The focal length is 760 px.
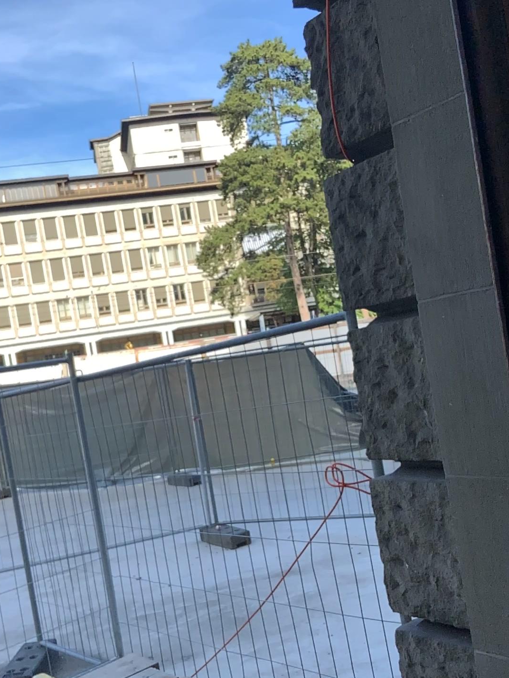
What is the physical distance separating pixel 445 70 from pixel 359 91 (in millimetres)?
361

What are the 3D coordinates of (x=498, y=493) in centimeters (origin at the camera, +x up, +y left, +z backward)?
(-41, -65, -202)

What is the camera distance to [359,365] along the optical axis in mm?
2544

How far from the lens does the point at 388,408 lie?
8.04 ft

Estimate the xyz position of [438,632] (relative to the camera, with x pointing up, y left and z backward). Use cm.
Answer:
(-92, -58, -235)

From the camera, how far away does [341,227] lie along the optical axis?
2555 millimetres

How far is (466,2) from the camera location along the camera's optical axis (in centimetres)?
175

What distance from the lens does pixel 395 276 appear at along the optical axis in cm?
236

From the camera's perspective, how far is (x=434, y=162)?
210 centimetres

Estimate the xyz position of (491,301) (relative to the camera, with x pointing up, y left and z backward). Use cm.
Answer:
(10, -62, -198)

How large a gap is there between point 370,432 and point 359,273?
1.73 feet

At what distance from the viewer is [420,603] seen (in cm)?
238

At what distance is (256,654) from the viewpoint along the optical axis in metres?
4.84

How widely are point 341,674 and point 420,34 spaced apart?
3.51 metres

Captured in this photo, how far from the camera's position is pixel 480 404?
6.74 ft
